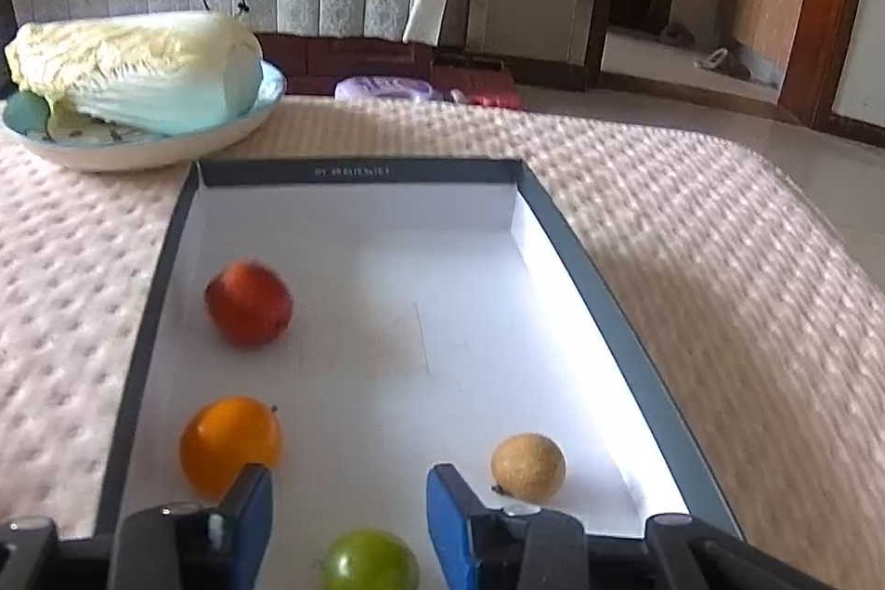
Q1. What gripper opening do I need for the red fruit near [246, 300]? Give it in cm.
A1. 3.2 centimeters or so.

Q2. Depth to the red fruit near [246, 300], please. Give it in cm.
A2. Around 26.8 centimeters.

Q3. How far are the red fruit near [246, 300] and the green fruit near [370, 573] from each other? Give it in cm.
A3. My estimate is 12.8 centimeters.

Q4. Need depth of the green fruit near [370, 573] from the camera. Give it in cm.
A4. Around 17.4 centimeters.

